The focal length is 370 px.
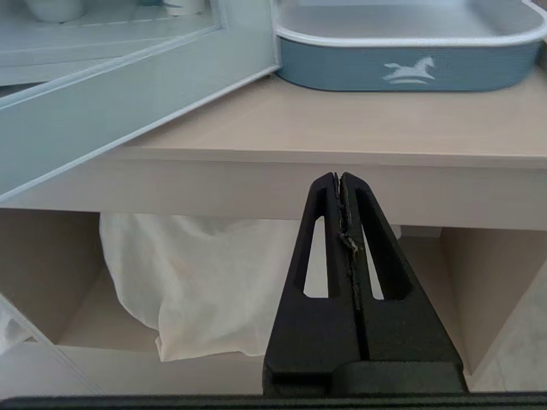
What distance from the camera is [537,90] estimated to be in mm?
398

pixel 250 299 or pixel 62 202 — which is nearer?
pixel 62 202

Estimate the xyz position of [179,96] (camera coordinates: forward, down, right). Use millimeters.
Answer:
(372, -108, -93)

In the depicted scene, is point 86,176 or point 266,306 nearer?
point 86,176

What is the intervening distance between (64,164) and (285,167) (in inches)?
7.55

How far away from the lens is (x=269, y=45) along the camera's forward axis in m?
0.429

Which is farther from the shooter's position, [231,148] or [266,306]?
[266,306]

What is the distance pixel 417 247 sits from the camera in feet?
2.871

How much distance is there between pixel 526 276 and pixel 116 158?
1.772ft

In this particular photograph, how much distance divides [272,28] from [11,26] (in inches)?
14.06

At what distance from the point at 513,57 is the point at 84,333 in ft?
2.953

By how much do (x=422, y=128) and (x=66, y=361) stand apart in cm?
89.8

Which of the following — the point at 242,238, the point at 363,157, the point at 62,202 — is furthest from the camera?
the point at 242,238

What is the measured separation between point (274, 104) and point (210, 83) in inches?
2.90

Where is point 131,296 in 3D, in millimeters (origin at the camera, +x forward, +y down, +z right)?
(748, 182, -279)

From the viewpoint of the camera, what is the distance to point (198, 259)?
0.668 metres

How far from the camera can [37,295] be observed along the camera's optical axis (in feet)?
2.441

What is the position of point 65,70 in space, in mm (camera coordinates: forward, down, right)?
(468, -165, -252)

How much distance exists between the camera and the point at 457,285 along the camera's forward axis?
0.749 m

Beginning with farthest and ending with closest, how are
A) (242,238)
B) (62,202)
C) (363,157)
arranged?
(242,238) → (62,202) → (363,157)

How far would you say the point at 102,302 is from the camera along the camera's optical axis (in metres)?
0.850

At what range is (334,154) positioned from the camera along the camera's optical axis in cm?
34.8

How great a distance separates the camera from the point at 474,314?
65.1 cm
